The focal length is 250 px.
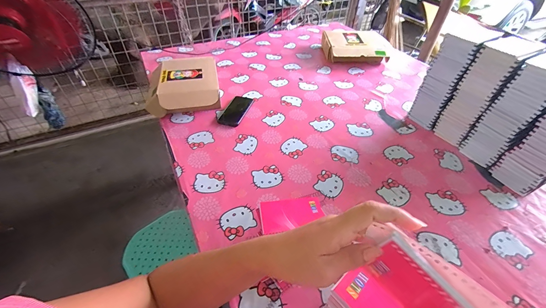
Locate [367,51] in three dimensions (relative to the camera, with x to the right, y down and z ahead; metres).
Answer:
(0.434, -0.470, 1.130)

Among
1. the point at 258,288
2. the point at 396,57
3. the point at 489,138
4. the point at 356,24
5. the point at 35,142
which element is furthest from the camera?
the point at 356,24

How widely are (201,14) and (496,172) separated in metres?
1.409

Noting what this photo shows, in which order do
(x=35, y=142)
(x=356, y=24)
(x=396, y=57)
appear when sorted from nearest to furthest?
1. (x=396, y=57)
2. (x=35, y=142)
3. (x=356, y=24)

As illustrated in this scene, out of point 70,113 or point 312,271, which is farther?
point 70,113

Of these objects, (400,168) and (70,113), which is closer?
(400,168)

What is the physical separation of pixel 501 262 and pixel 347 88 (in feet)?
2.372

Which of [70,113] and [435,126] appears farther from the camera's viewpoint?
[70,113]

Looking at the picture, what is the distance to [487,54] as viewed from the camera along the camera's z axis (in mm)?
633

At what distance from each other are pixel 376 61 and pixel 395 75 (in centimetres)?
11.7

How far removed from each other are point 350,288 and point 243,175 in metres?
0.451

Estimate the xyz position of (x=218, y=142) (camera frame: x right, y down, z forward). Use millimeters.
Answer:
(-172, -35, 774)

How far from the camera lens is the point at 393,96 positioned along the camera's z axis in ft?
3.236

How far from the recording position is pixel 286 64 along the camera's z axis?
1.162m

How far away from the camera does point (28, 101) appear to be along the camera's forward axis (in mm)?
1168

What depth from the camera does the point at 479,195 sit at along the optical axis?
2.111 ft

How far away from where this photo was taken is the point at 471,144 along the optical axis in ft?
2.409

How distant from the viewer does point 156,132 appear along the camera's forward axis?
4.824 feet

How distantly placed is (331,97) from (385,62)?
0.420 m

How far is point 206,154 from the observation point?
73.3cm

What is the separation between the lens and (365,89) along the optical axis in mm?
1011

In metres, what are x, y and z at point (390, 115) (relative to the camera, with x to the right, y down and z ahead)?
(0.423, -0.140, 0.892)

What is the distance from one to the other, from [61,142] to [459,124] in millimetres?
1809
